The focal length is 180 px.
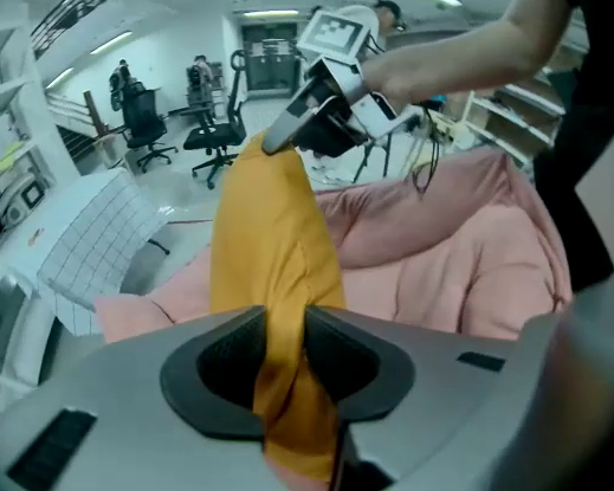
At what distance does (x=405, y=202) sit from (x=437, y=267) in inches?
5.14

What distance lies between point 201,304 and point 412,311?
0.51m

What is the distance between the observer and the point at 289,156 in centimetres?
19.0

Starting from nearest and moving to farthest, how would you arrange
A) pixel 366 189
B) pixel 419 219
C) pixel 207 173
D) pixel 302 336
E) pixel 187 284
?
pixel 302 336 → pixel 419 219 → pixel 366 189 → pixel 187 284 → pixel 207 173

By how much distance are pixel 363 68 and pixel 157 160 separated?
2887 millimetres

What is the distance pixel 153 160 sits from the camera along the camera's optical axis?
180.5cm

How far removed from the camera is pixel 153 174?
160.5 centimetres

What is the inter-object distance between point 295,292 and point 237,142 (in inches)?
65.29

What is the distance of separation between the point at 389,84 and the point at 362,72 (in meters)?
0.04

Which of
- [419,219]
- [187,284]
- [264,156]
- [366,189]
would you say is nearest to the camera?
[264,156]

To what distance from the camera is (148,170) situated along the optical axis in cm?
164.3

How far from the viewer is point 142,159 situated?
5.563 feet

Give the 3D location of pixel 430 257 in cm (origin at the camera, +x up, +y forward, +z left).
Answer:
(-2.4, 27.2, -20.3)

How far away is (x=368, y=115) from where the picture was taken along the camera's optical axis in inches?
6.64

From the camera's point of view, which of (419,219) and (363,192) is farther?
(363,192)

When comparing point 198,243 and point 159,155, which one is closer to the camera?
point 198,243

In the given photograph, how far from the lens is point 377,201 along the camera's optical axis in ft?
1.17

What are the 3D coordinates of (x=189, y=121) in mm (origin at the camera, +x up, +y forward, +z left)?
(2645, 2769, 2482)

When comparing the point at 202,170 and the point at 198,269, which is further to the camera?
the point at 202,170

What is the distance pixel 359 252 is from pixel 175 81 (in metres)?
4.95

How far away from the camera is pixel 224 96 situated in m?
2.76

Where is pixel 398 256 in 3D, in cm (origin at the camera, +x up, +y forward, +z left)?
(-2.3, 33.0, -17.4)

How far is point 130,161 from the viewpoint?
1753 millimetres
